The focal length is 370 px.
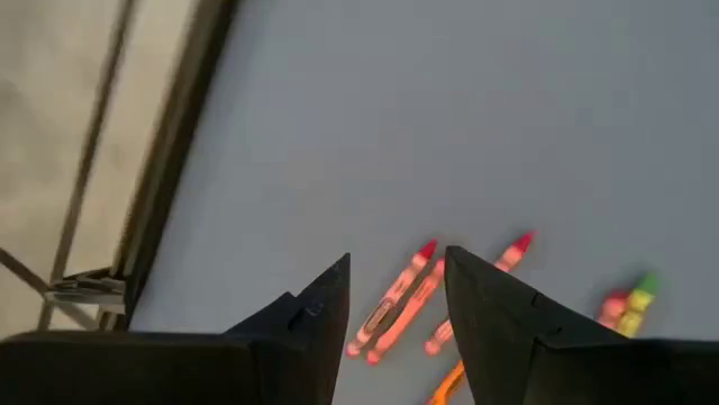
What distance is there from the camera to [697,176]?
173 millimetres

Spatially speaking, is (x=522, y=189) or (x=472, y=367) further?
(x=522, y=189)

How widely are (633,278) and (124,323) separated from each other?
34.2cm

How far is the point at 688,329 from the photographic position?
17.7 cm

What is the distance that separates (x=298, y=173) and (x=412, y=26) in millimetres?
116

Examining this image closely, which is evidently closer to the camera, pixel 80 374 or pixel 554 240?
pixel 80 374

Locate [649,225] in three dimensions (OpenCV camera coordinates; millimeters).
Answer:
(144, 10, 180)

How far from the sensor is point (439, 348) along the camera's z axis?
21.3cm

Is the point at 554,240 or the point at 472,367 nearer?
the point at 472,367

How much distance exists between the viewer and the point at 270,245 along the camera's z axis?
0.832ft

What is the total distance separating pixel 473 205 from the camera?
0.208m

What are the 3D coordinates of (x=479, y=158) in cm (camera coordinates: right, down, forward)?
(6.6, -2.7, 20.6)

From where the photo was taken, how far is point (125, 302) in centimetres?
27.3

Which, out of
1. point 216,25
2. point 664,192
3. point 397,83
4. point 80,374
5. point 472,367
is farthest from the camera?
point 216,25

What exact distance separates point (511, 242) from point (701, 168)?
0.306 feet

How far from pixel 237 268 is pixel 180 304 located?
63 millimetres

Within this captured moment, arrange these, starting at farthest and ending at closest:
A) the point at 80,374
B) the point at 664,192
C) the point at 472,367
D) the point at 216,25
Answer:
1. the point at 216,25
2. the point at 664,192
3. the point at 472,367
4. the point at 80,374

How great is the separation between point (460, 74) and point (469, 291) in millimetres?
159

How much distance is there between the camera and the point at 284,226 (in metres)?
0.249

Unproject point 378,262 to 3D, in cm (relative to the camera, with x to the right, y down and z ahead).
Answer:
(1.0, 3.5, 22.8)

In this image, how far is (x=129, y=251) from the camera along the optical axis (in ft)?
0.915

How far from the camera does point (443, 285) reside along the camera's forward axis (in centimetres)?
21.4

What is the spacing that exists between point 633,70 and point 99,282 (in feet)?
1.243
